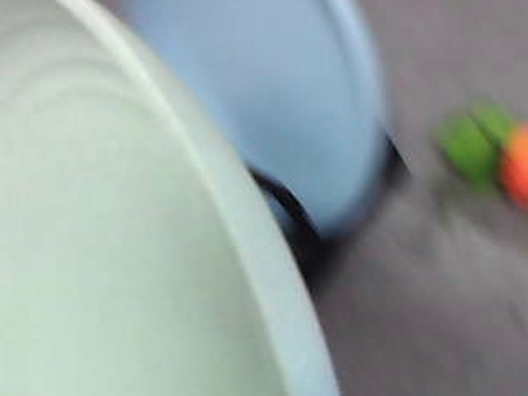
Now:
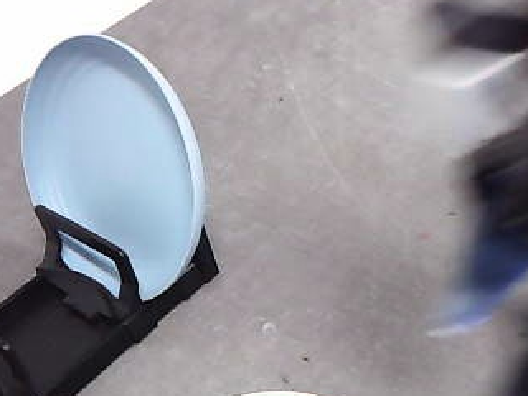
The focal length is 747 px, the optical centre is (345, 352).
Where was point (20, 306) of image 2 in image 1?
hidden
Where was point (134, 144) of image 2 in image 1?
[269, 17]
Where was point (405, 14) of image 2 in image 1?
out of view
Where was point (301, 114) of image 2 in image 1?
out of view
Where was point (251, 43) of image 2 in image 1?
out of view
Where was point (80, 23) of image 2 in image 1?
out of view
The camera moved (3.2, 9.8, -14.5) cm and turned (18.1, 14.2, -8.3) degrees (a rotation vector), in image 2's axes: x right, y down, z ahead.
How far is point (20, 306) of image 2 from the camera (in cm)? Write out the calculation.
In image 1: hidden, so can't triangulate
Depth by eye ≈ 62.6 cm
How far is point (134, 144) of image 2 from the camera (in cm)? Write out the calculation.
In image 1: (269, 17)
Lens distortion: small
Without the rotation = (269, 17) rotated by (-18.1, -14.2, 8.3) degrees = (120, 244)
Shift in y = 244 − 144 = 100 px
Pixels from centre = 244 − 352 = -108 px
Depth = (focal length × move down − pixels from centre × move ahead) ÷ shift = (747 × 9.8 − (-108) × (-14.5)) ÷ 100 = (7320.6 − 1566) ÷ 100 = 5754.6 ÷ 100 = 57.5 cm
